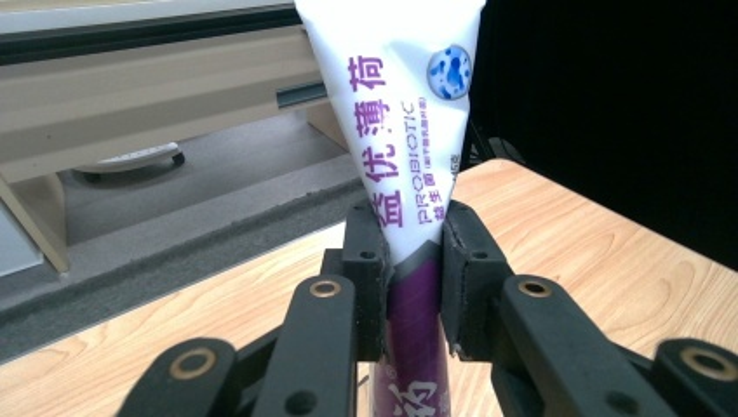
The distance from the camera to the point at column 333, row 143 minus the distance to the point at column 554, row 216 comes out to 148.0cm.
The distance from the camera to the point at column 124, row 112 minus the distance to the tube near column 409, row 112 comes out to 100.5cm.
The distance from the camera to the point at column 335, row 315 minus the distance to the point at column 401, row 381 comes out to -3.1cm.
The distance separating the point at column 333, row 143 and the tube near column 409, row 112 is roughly 184.6cm.
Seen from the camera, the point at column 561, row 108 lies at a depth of 130.4cm.
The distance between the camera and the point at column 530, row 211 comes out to 42.1cm.
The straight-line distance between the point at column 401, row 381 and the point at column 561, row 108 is 143.1cm.
